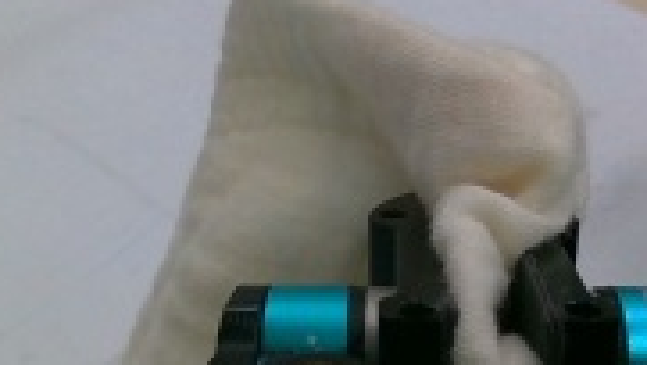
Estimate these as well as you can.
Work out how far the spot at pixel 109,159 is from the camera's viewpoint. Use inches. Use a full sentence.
The spot at pixel 109,159 appears at a camera distance of 14.2 inches.

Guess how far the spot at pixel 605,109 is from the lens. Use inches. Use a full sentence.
From the viewpoint of this photo, the spot at pixel 605,109 is 16.4 inches away.

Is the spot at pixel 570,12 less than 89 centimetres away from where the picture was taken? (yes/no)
yes

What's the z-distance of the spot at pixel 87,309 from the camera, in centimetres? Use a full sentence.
The depth of the spot at pixel 87,309 is 30.0 centimetres.

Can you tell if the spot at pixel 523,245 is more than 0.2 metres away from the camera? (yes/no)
no

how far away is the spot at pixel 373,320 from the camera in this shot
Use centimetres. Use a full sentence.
Along the camera's viewing axis, the spot at pixel 373,320 is 8.0 centimetres out.

